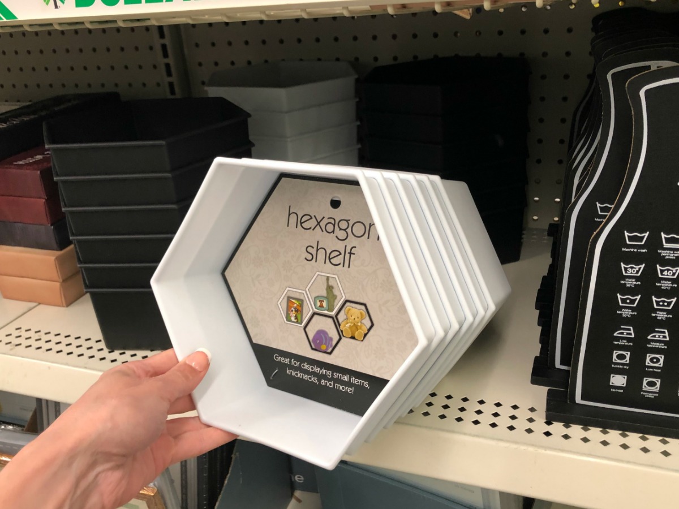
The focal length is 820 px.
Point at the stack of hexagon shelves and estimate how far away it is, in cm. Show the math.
Pixel: (325, 296)
Opposite edges: (170, 332), (496, 258)
Span in pixels = sqrt((496 - 170)^2 + (332 - 258)^2) = 334 px
Physical span: about 21.9 cm
Depth = focal length * physical span / span in pixels = 820 * 21.9 / 334 = 53.8 cm
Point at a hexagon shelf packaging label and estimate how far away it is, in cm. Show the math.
Pixel: (319, 295)
Opposite edges: (284, 175), (356, 413)
Span in pixels = sqrt((356 - 284)^2 + (413 - 175)^2) = 249 px
Physical span: about 16.5 cm
Depth = focal length * physical span / span in pixels = 820 * 16.5 / 249 = 54.3 cm
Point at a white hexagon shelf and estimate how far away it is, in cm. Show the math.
Pixel: (227, 332)
Opposite edges: (208, 172), (333, 465)
Span in pixels = sqrt((333 - 208)^2 + (465 - 172)^2) = 319 px
Physical span: about 21.6 cm
Depth = focal length * physical span / span in pixels = 820 * 21.6 / 319 = 55.5 cm
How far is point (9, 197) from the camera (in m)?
0.72
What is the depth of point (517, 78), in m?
0.68
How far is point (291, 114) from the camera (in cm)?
71.4
